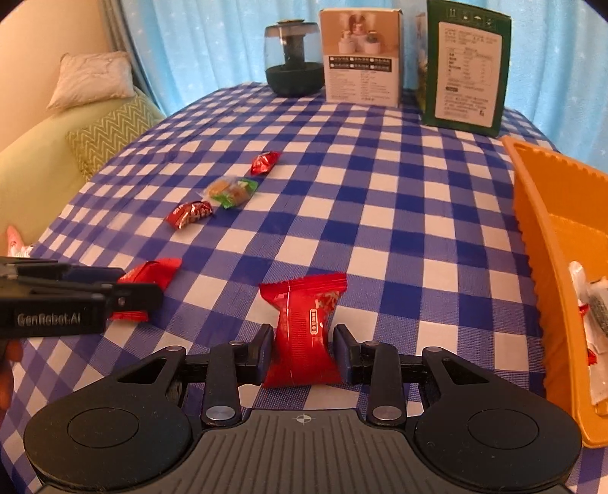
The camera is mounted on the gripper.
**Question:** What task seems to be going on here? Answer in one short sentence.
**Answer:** A gripper seems to be picking up small wrapped items from the table, perhaps to put them in a bin.

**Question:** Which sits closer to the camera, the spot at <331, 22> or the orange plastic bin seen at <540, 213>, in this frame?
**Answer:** The orange plastic bin seen at <540, 213>

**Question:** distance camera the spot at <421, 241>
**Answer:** 213 millimetres

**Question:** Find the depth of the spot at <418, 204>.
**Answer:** 242 millimetres

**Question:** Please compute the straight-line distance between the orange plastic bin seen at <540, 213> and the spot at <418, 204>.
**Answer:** 120 millimetres

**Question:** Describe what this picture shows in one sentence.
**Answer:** A black gripper holds a red wrapped packet over a table with a blue and white checked cloth, with other small wrapped items, boxes and an orange bin around it.

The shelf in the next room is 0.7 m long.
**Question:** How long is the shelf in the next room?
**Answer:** 0.7 m long

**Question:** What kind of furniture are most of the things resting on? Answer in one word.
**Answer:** Table

